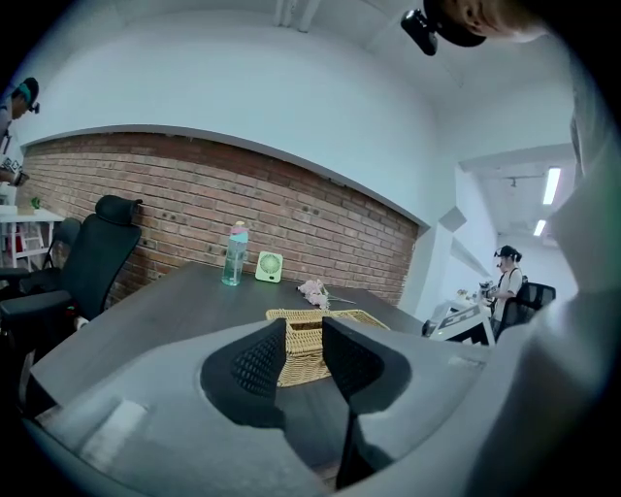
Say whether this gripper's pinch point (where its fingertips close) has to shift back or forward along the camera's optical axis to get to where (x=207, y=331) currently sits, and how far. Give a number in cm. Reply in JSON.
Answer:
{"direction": "forward", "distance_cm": 16.7}

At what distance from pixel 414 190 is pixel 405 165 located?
21.9 cm

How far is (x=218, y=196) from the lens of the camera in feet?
2.343

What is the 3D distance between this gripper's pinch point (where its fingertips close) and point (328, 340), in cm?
2.2

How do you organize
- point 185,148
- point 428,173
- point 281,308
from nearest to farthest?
point 281,308
point 185,148
point 428,173

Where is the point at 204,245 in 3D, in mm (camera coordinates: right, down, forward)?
(-584, -7, 715)

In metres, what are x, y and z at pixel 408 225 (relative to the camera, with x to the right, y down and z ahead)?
(0.929, -0.193, 1.206)

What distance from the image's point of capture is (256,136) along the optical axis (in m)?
0.615

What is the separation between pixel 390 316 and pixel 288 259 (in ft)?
2.136

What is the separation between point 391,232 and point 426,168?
715 mm

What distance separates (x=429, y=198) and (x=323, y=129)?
1098 millimetres

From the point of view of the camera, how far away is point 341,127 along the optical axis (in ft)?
2.448

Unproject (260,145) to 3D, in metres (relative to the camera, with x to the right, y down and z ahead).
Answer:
(-0.247, -0.515, 0.639)

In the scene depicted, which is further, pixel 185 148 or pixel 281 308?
pixel 185 148

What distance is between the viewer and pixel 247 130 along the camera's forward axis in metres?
0.596

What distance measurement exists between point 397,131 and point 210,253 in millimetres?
1595

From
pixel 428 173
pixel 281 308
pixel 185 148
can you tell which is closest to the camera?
pixel 281 308

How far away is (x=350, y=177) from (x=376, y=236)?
0.521 metres

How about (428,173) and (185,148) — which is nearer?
(185,148)

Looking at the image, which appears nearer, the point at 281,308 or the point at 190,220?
the point at 281,308

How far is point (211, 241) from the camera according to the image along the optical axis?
0.726m

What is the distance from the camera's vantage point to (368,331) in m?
0.078

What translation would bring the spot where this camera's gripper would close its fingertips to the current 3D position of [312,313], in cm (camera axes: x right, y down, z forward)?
(0.1, 11.3, 23.5)

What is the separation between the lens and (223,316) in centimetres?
35.7

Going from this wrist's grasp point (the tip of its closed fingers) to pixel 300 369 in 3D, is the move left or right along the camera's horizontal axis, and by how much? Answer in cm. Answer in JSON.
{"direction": "left", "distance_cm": 2.3}

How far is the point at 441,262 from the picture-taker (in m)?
1.165

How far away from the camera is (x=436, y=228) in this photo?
109.5cm
